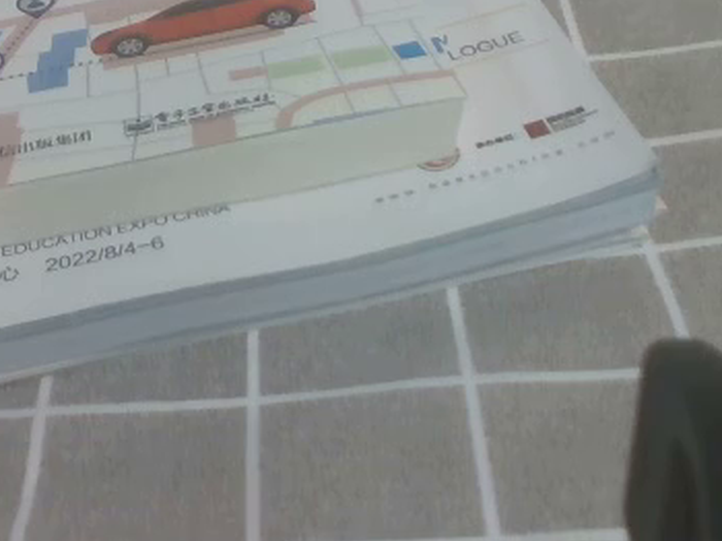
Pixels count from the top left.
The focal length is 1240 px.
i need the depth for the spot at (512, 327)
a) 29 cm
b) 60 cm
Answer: a)
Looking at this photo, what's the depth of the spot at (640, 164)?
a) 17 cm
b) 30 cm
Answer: b)
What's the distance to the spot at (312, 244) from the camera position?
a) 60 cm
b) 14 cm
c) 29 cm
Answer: c)
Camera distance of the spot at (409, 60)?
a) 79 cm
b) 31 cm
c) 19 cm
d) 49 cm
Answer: b)
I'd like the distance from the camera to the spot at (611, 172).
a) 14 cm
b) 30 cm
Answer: b)
